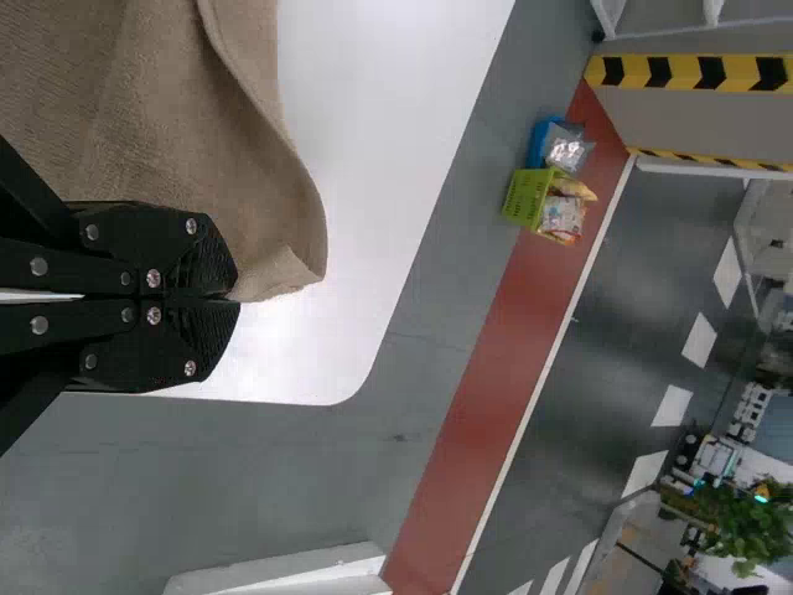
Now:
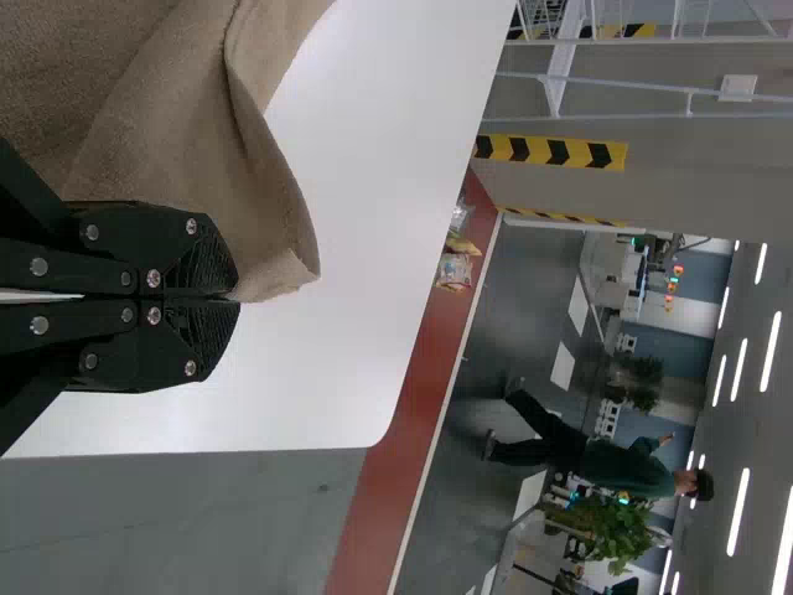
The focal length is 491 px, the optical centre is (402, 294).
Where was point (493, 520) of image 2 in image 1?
[597, 493]
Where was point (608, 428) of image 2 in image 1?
[753, 415]
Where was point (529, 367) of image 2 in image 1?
[656, 337]
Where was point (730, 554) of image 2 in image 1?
out of view
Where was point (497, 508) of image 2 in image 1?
[603, 482]
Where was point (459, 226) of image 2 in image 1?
[573, 166]
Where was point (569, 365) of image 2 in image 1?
[708, 340]
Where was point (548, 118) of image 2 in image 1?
[702, 27]
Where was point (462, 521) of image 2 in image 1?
[560, 490]
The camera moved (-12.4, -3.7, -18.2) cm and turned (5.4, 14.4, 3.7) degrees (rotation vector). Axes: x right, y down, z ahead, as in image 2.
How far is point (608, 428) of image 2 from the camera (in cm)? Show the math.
Match in image 1: (753, 415)
Lens distortion: small
With the camera's turn undone = (753, 415) rotated by (-5.4, -14.4, -3.7) degrees = (605, 429)
Shift in x = 605 - 608 = -3 px, too small to triangulate
Estimated depth ≈ 1350.9 cm
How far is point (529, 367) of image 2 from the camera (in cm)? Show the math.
Match in image 1: (656, 337)
Lens distortion: small
With the camera's turn undone = (656, 337) rotated by (-5.4, -14.4, -3.7) degrees = (520, 367)
Shift in x = 520 - 529 = -9 px, too small to triangulate
Estimated depth ≈ 515.7 cm
